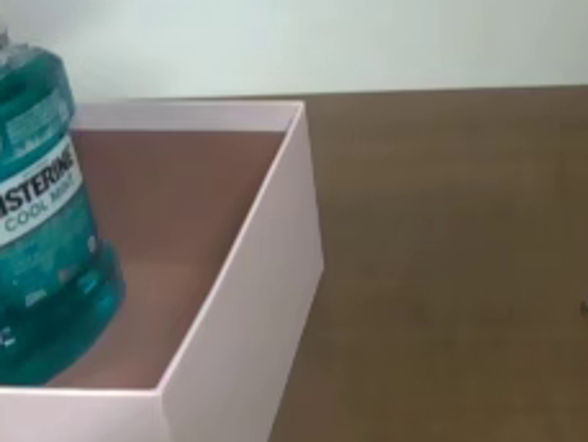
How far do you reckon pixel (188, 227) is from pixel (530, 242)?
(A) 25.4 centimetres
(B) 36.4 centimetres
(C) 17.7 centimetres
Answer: C
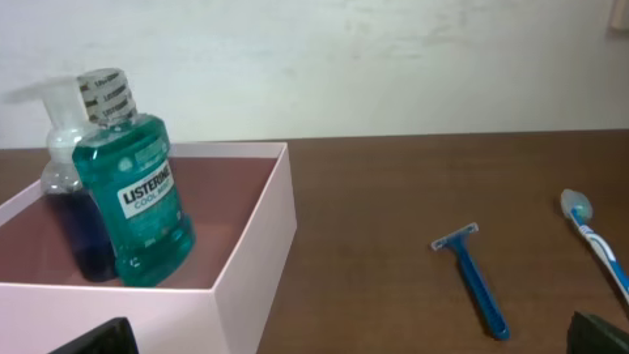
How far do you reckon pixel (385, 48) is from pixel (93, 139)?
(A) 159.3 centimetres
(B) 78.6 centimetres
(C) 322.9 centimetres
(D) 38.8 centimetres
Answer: D
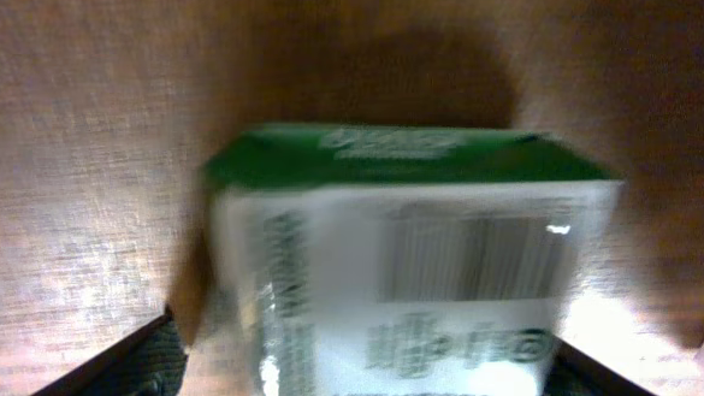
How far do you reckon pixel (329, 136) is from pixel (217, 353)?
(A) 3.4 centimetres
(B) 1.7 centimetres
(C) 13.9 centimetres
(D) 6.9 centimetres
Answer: D
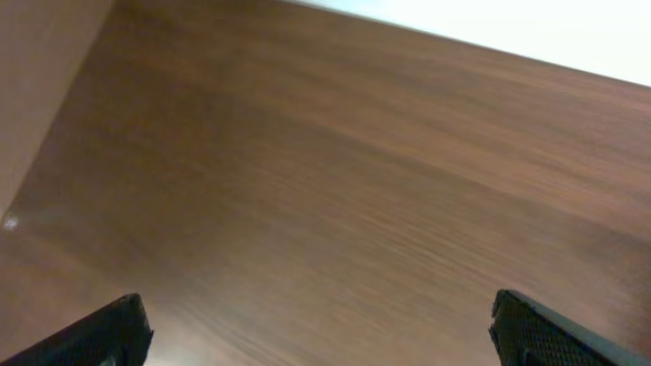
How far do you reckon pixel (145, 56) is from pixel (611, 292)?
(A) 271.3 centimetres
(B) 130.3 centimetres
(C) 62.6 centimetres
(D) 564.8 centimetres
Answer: C
